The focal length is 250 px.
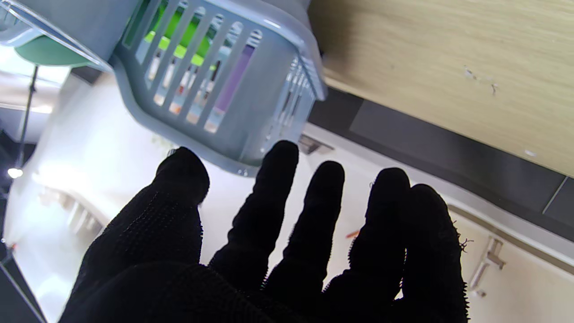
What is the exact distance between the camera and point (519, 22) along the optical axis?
0.549 ft

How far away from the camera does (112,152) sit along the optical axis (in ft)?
2.918

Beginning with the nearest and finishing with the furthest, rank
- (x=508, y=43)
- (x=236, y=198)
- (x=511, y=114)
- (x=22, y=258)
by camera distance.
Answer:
(x=508, y=43) → (x=511, y=114) → (x=236, y=198) → (x=22, y=258)

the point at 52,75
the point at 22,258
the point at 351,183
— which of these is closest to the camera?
the point at 351,183

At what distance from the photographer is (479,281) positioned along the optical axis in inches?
16.86

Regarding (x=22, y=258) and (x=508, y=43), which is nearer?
(x=508, y=43)

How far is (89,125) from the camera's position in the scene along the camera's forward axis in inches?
35.91

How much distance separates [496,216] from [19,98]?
3482 millimetres

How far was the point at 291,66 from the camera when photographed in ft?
0.792

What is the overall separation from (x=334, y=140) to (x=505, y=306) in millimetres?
438

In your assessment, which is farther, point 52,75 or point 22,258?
point 52,75

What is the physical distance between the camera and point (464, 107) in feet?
1.121

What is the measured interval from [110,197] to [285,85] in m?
0.918

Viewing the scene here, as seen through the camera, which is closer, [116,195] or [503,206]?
[503,206]

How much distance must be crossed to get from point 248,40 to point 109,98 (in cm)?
89.8

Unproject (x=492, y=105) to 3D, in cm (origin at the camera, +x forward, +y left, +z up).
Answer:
(29.7, -26.1, 7.4)

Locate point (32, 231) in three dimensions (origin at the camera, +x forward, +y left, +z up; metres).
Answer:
(1.014, 1.038, -0.276)

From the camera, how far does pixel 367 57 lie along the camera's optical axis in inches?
13.27

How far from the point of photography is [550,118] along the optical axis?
25.9 cm

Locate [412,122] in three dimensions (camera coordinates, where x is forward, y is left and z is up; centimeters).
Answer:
(51.9, -28.4, 9.2)

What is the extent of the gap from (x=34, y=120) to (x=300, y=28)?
3228mm

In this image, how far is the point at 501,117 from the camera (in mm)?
316
